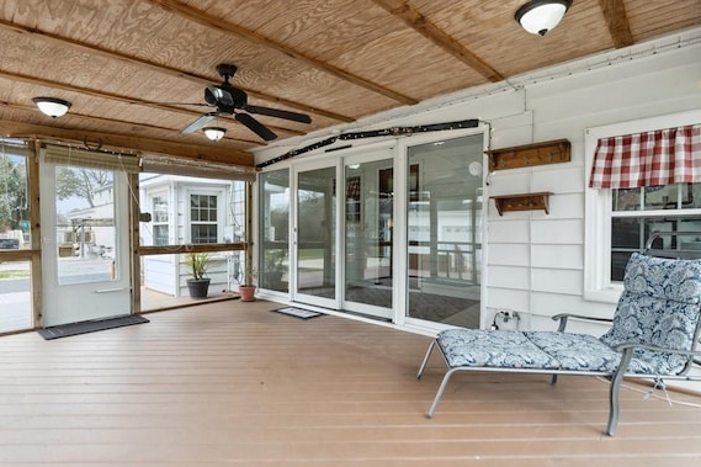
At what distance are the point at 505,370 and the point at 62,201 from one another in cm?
516

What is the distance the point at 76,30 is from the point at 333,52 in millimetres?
1716

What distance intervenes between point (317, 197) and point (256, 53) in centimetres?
287

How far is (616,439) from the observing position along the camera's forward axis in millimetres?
2194

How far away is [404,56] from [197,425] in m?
2.97

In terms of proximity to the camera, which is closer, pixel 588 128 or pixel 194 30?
pixel 194 30

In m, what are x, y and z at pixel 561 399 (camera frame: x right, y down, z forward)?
(1.46, 1.16, 2.71)

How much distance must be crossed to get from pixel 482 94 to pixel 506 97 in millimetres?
237

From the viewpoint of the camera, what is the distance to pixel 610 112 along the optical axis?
314cm

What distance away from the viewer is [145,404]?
2507 millimetres

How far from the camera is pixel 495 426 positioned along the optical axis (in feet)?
7.58

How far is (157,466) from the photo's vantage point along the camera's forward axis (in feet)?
6.07

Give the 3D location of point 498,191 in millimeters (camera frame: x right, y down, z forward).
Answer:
(1407, -397, 3748)

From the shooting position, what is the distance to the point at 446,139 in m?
4.16

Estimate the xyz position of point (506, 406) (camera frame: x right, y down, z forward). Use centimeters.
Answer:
(105, 116, 260)

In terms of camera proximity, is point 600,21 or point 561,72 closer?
point 600,21

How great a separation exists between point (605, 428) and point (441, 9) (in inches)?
106

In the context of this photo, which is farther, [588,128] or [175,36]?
[588,128]

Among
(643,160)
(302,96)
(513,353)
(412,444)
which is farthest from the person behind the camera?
(302,96)

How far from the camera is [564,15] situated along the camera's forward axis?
2.52m

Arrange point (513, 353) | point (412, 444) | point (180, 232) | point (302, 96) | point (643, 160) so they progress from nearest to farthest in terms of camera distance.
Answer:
point (412, 444), point (513, 353), point (643, 160), point (302, 96), point (180, 232)

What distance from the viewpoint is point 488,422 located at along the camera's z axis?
237cm

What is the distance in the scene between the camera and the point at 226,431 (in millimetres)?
2190
